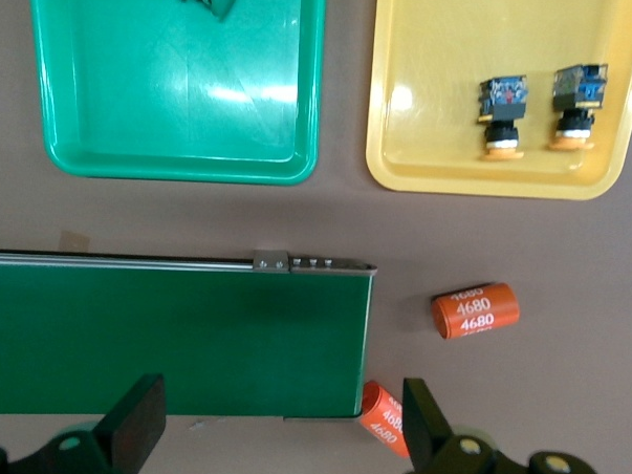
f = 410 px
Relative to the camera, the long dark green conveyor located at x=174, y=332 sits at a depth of 0.372 metres.
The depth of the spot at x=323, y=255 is 0.439 metres.
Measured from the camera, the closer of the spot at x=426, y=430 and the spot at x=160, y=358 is the spot at x=426, y=430.
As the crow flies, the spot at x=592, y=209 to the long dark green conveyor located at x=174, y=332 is 0.460 metres.
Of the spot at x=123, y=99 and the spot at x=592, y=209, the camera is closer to the spot at x=123, y=99.
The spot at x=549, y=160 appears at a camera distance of 0.433 metres.
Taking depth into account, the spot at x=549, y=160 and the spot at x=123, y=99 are 0.442 metres apart.
